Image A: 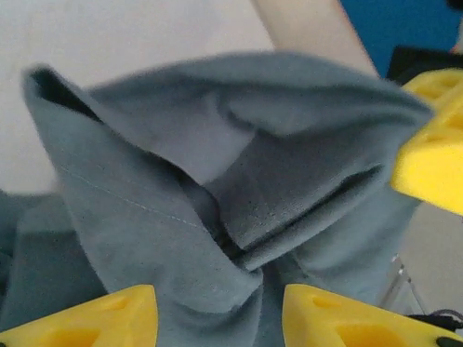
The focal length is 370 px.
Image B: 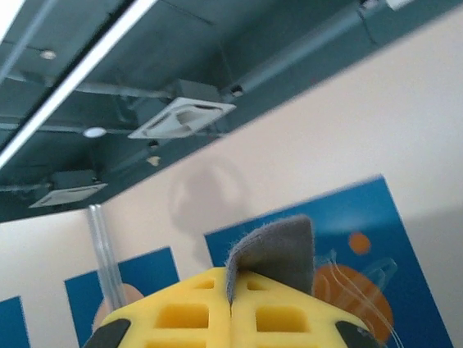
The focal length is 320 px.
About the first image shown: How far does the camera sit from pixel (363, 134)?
12.8 cm
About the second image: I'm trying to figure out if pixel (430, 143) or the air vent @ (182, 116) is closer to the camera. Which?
pixel (430, 143)
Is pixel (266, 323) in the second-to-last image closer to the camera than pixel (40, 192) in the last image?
yes
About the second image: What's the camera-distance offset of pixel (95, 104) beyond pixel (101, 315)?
257.9 cm
